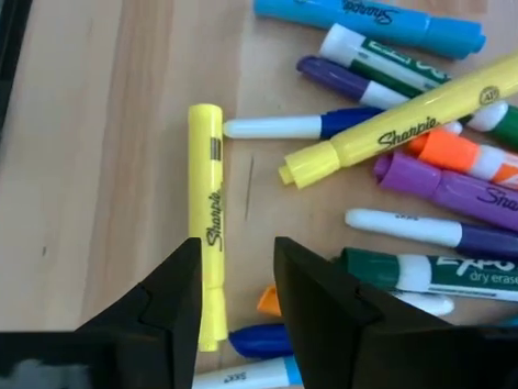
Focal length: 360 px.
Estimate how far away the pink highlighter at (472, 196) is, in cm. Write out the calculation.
Real size ≈ 1.6 cm
Opposite edges: (467, 213), (478, 179)
Size in pixels = √((478 − 467)² + (213 − 179)²) = 36 px
Depth = focal length × real size / size in pixels = 360 × 1.6 / 36 = 16.0 cm
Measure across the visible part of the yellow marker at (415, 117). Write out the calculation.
Real size ≈ 1.6 cm
Opposite edges: (408, 101), (422, 132)
Size in pixels = √((422 − 408)² + (132 − 101)²) = 34 px
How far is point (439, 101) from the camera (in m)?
0.158
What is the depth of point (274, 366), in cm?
16.1
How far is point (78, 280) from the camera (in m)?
0.191
